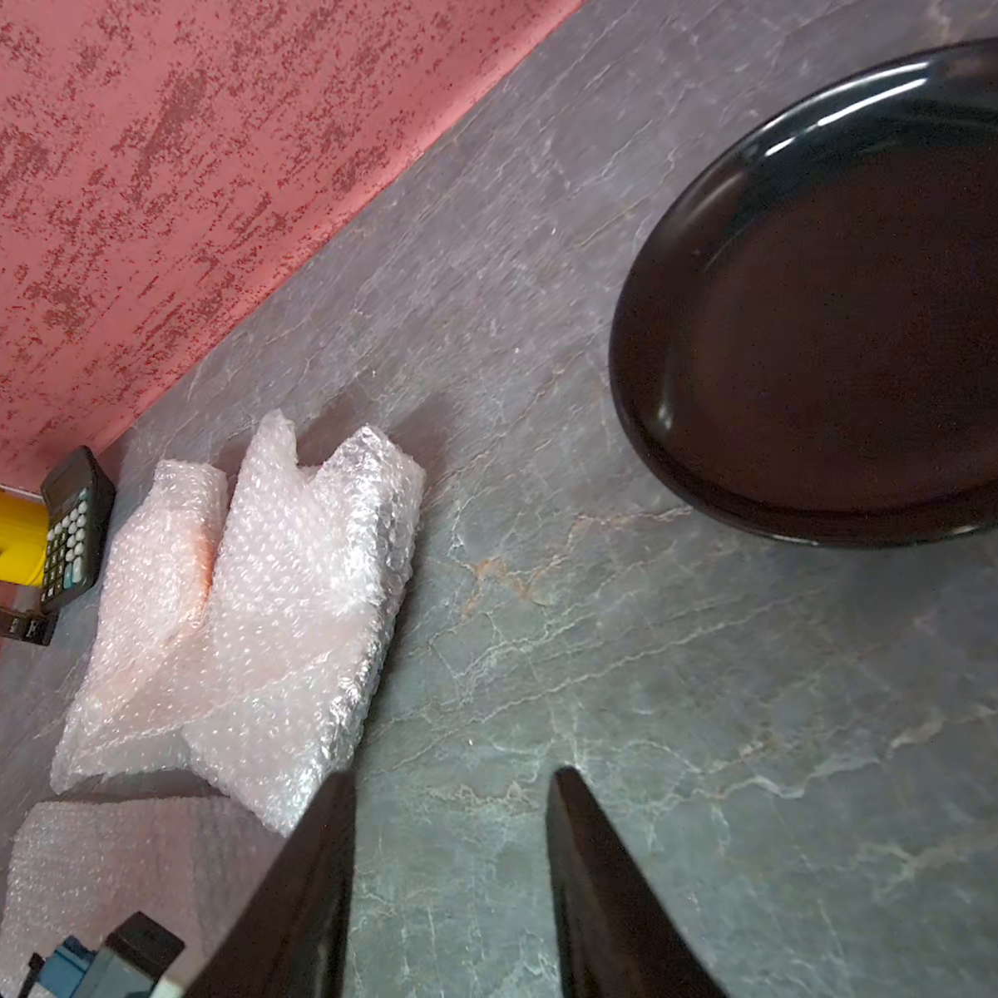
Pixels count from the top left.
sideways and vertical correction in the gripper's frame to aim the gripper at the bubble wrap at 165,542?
19 centimetres to the left, 11 centimetres down
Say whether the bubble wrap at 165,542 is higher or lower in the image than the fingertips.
higher
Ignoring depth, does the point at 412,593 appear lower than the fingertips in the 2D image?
no
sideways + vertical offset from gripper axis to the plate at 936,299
14 centimetres to the right, 6 centimetres up
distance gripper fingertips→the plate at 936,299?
19 centimetres
